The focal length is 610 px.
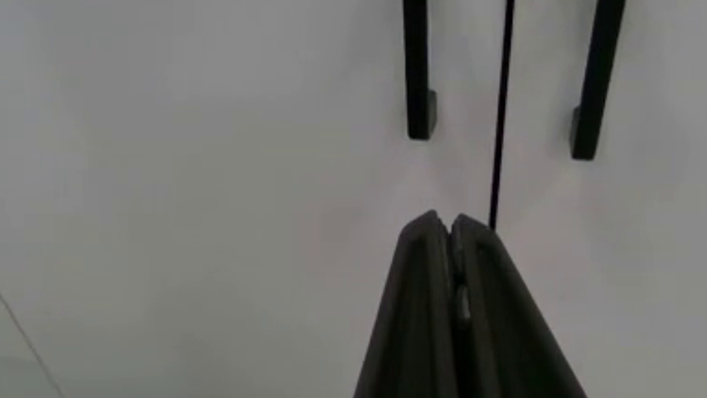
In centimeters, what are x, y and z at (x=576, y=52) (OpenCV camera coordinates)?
(10.4, -6.8, 27.9)

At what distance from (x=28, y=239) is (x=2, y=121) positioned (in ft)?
0.331

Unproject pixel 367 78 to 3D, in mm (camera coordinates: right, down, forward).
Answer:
(8, -64, 331)

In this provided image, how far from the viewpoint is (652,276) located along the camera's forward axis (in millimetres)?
339

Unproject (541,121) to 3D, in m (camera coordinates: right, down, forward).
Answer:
(0.096, -0.039, 0.303)

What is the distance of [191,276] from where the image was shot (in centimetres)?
44.8

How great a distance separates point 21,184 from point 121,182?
7.6 cm

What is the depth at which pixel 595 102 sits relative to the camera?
269mm

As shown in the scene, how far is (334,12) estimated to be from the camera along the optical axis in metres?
0.314

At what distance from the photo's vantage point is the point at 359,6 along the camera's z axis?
1.015 ft

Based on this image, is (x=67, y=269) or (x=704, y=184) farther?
(x=67, y=269)

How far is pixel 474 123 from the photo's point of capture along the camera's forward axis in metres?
0.322

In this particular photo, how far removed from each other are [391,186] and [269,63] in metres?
0.097

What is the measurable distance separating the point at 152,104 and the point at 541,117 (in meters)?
0.222

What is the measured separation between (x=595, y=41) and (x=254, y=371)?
371mm

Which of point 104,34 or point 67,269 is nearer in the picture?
point 104,34

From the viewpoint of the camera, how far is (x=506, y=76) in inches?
12.04

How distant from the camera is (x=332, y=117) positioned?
1.143 ft

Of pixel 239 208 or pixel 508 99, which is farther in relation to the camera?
pixel 239 208

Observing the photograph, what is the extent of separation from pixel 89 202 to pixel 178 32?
152 mm

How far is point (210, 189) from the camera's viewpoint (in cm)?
39.7
